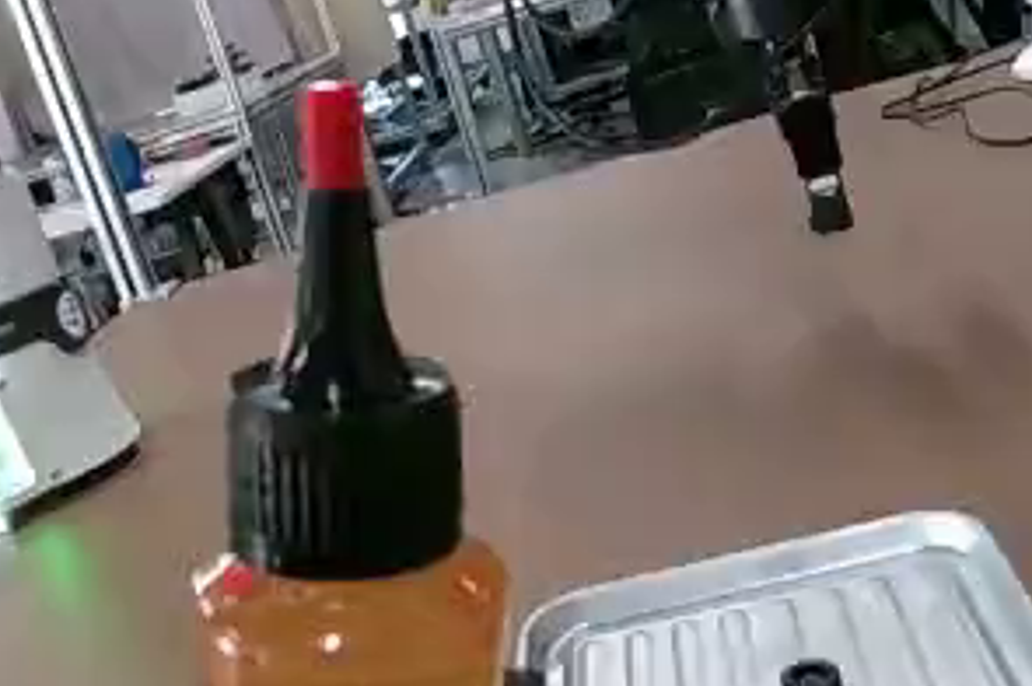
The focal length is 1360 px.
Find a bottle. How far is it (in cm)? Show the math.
Position in the image: (351, 610)
Opposite edges: (197, 584), (505, 584)
Size in the image = 505 − 197 = 308 px
Physical size ≈ 2.8 cm
Distance from the camera = focal length × physical size / size in the image = 1360 × 2.8 / 308 = 12.4 cm
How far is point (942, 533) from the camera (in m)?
0.564
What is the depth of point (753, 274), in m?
1.017
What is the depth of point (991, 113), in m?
1.255
